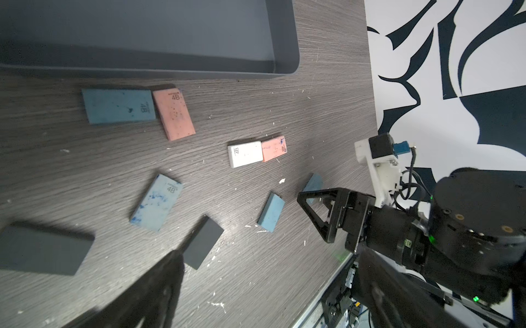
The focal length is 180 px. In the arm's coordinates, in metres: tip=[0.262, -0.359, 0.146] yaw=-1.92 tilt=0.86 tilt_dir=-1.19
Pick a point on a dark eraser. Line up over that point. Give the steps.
Dark eraser: pixel (203, 240)
Where the gripper would land: (187, 215)
Offset right in the image ≈ 0.014 m
Offset up in the image ≈ -0.026 m
Image right, in the arm's axes = (cos(yaw), sin(yaw)) = (cos(-1.92), sin(-1.92)) = (-0.342, -0.940)
Image up, in the arm's axes = (-sin(yaw), cos(yaw)) = (0.940, -0.342)
Move = offset right × image right + offset up × image up = 0.014 × (-0.342, -0.940) + (-0.026) × (0.940, -0.342) = (-0.029, -0.004) m
Goal = tip + move = (0.262, -0.359) + (-0.029, -0.004) = (0.233, -0.363) m
Distance to move = √((-0.029)² + (-0.004)²) = 0.029 m
Lined up before moving (within 0.02 m)? 0.029 ≥ 0.02, so no
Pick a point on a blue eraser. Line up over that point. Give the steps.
Blue eraser: pixel (112, 106)
Where the gripper would land: (187, 215)
Offset right in the image ≈ -0.065 m
Offset up in the image ≈ 0.092 m
Image right, in the arm's axes = (cos(yaw), sin(yaw)) = (cos(-1.92), sin(-1.92)) = (-0.342, -0.940)
Image up, in the arm's axes = (-sin(yaw), cos(yaw)) = (0.940, -0.342)
Move = offset right × image right + offset up × image up = -0.065 × (-0.342, -0.940) + 0.092 × (0.940, -0.342) = (0.109, 0.030) m
Goal = tip + move = (0.262, -0.359) + (0.109, 0.030) = (0.371, -0.329) m
Distance to move = √(0.109² + 0.030²) = 0.113 m
Lined up before moving (within 0.02 m)? 0.113 ≥ 0.02, so no
